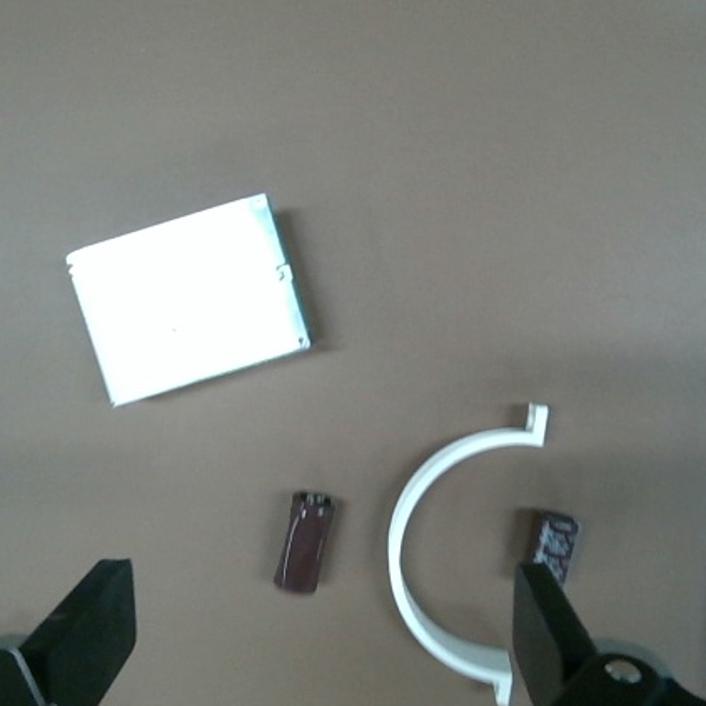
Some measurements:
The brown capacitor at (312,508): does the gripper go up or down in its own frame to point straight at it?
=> Down.
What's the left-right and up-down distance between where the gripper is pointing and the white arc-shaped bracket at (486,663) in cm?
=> 9.1 cm right, then 16.5 cm down.
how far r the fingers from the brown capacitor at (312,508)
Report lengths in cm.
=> 26.1 cm.
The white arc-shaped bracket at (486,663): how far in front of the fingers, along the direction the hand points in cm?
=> 24.7 cm.
